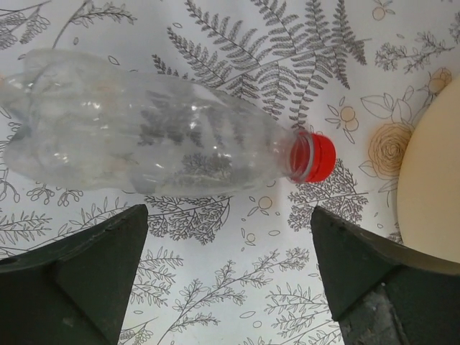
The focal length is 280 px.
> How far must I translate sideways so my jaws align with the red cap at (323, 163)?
Should be 5.4 centimeters to the right.
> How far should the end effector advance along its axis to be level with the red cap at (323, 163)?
2.7 centimeters.
